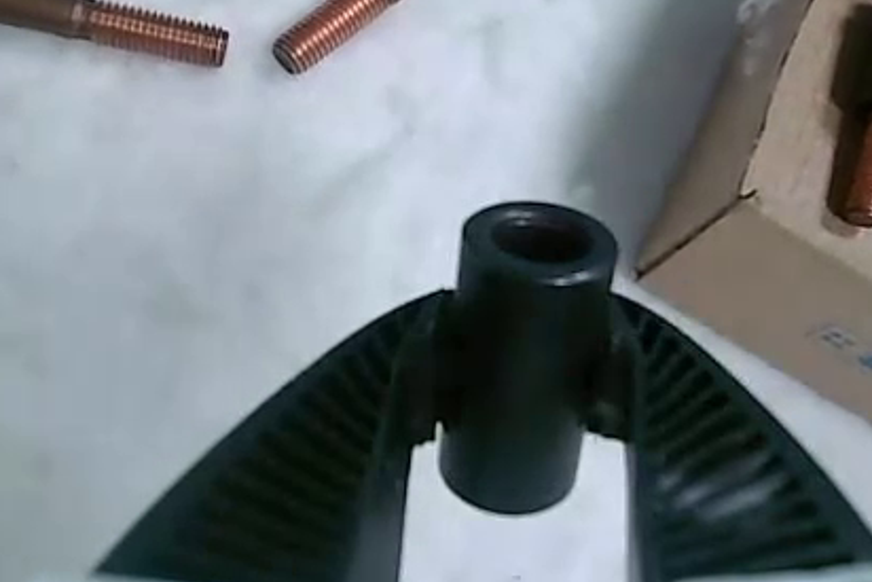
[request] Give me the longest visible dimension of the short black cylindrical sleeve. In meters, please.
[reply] Roughly 0.041 m
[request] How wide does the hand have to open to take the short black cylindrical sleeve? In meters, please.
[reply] Roughly 0.019 m
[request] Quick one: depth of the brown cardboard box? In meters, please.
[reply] Roughly 0.177 m
